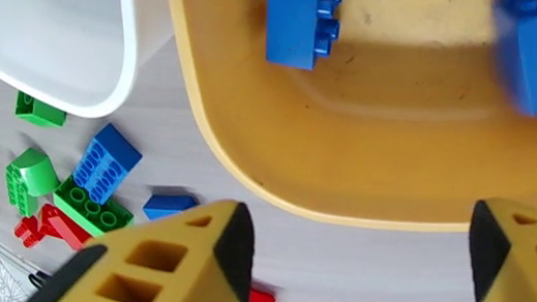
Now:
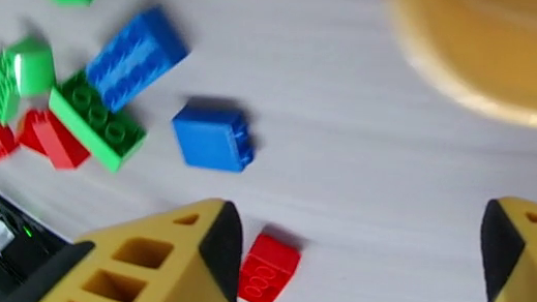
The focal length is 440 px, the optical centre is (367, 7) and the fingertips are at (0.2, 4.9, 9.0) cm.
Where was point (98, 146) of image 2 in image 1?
[97, 231]
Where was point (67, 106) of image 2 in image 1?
[66, 203]
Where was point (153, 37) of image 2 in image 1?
[108, 151]
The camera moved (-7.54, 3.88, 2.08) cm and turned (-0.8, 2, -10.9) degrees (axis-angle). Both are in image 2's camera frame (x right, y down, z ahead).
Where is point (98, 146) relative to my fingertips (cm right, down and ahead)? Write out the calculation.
In image 1: (97, 231)
Lens distortion: too large to triangulate
Depth by eye ≈ 21.3 cm
Right of the camera ≈ -16.1 cm
Down from the camera ≈ 8.3 cm
From the fingertips = (right, down, depth) - fingertips = (-16.1, 8.3, 21.3) - (0.2, 4.9, 9.0) = (-16.3, 3.4, 12.3) cm
Between the fingers? no
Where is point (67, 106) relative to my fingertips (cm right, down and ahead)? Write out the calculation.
In image 1: (66, 203)
Lens distortion: too large to triangulate
Depth by eye ≈ 20.9 cm
Right of the camera ≈ -18.1 cm
Down from the camera ≈ 5.9 cm
From the fingertips = (right, down, depth) - fingertips = (-18.1, 5.9, 20.9) - (0.2, 4.9, 9.0) = (-18.3, 1.0, 11.9) cm
Between the fingers? no
